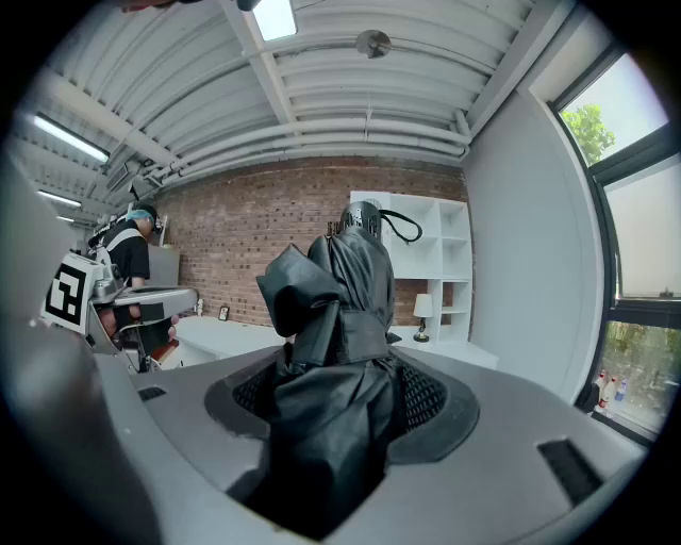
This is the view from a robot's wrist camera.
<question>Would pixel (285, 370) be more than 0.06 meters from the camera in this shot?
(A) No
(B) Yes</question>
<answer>(B)</answer>
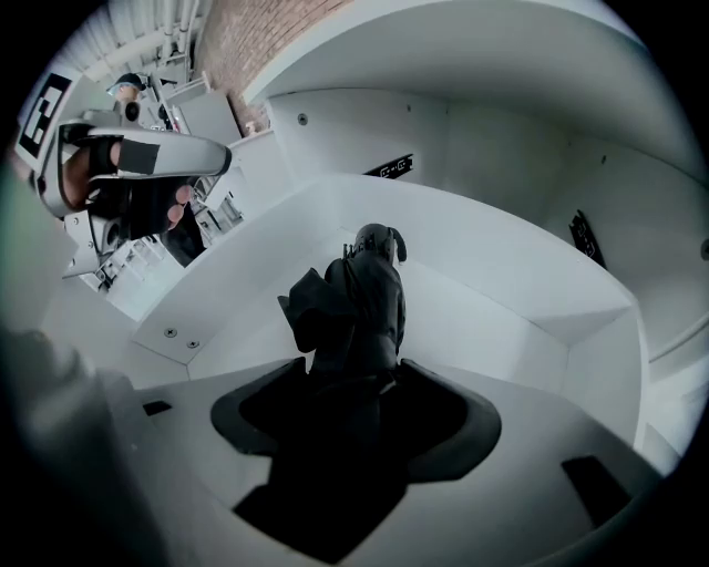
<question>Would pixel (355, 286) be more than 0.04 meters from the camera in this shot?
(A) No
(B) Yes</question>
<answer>(B)</answer>
